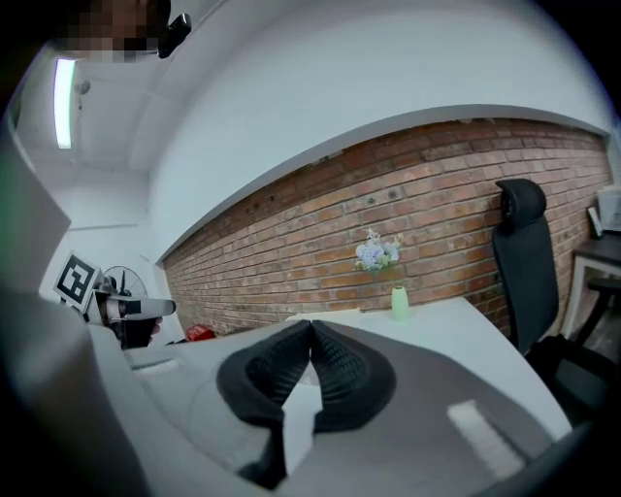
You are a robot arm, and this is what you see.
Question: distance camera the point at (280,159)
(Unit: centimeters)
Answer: 52 centimeters

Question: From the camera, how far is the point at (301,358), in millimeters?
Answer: 93 millimeters

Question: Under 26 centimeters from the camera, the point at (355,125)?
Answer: no

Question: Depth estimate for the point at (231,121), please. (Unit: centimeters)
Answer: 63 centimeters

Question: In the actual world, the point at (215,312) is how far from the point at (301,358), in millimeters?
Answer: 1398 millimeters

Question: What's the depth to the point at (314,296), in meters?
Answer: 0.68 meters

